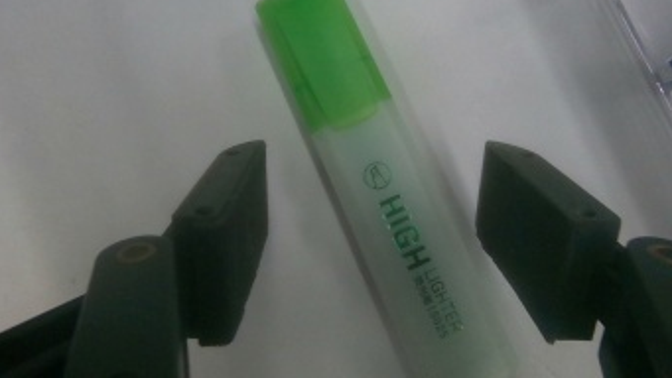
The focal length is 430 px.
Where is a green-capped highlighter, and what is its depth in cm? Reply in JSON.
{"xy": [446, 331], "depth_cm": 10.3}
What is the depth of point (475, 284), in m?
0.11
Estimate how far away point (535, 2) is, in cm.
12.8
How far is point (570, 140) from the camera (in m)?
0.12
